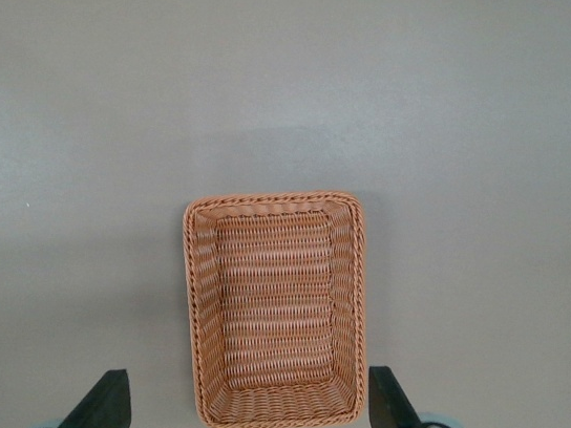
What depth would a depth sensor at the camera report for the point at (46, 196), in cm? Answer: 59.2
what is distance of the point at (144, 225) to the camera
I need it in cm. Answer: 60.2
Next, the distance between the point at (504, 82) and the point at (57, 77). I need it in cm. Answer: 64.5
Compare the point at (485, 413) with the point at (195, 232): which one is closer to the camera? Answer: point at (195, 232)
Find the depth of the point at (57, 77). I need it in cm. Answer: 57.6
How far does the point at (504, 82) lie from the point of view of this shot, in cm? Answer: 59.9
